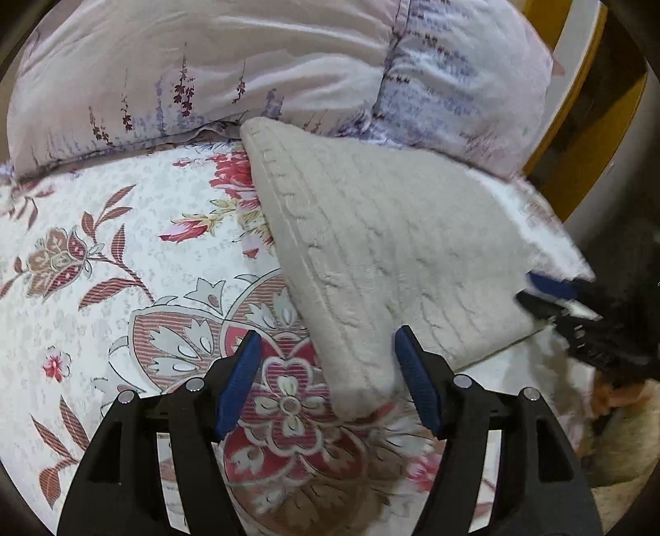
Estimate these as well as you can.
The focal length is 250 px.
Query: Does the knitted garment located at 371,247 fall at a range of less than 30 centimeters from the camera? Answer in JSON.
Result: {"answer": true}
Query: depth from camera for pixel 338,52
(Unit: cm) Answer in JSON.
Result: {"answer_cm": 20.2}
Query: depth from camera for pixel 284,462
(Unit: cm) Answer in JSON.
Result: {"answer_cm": 9.2}
